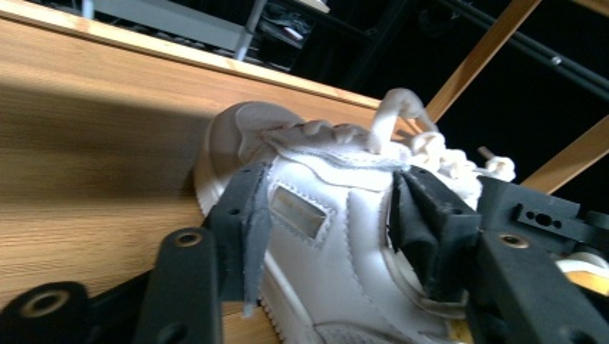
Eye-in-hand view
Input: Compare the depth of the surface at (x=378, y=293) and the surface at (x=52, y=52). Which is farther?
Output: the surface at (x=52, y=52)
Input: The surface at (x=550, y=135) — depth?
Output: The surface at (x=550, y=135) sits about 95.1 centimetres away.
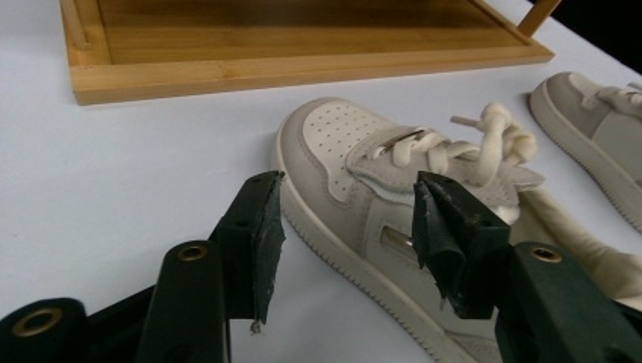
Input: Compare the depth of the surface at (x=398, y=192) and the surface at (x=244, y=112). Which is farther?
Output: the surface at (x=244, y=112)
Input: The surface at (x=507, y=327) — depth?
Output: The surface at (x=507, y=327) sits about 6.9 centimetres away.
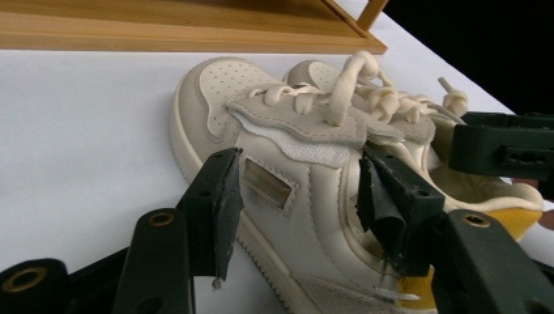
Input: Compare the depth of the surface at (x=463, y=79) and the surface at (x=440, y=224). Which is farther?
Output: the surface at (x=463, y=79)
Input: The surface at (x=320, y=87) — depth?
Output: The surface at (x=320, y=87) sits about 18.2 centimetres away.
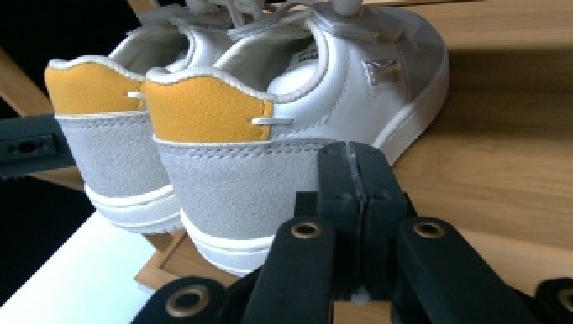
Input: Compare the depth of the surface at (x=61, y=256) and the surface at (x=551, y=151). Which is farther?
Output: the surface at (x=61, y=256)
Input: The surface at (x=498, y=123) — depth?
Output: The surface at (x=498, y=123) sits about 15.0 centimetres away.
